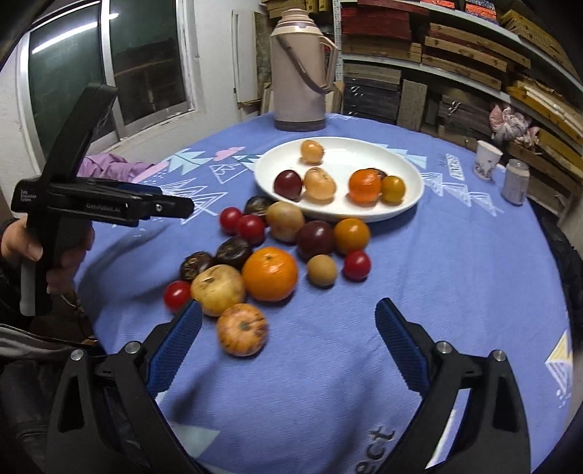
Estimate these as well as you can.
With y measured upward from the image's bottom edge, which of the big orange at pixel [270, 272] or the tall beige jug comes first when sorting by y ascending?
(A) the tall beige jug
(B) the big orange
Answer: (B) the big orange
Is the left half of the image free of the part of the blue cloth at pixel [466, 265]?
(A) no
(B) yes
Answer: (B) yes
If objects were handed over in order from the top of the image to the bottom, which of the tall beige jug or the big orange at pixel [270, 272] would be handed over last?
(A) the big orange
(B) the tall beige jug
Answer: (A) the big orange
